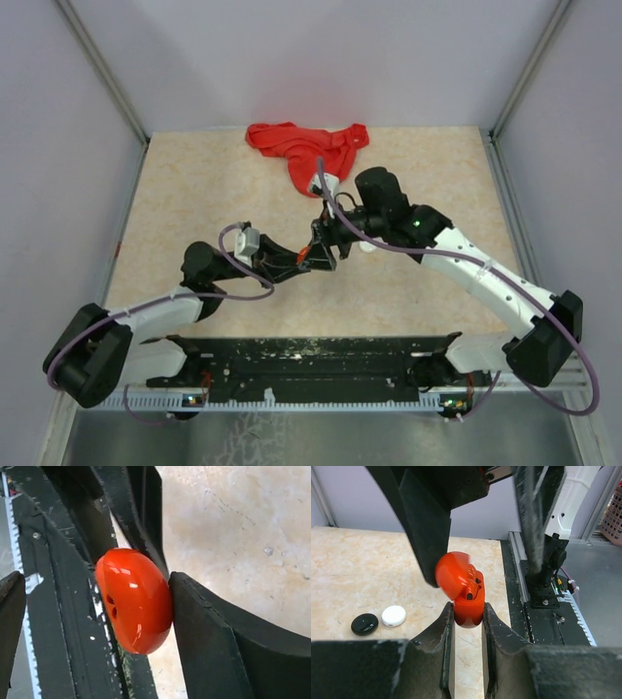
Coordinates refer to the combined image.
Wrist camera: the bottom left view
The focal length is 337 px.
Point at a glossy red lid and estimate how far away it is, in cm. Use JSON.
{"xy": [134, 599], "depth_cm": 14.1}
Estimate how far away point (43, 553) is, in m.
0.484
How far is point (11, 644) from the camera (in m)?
0.127
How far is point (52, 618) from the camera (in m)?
0.453
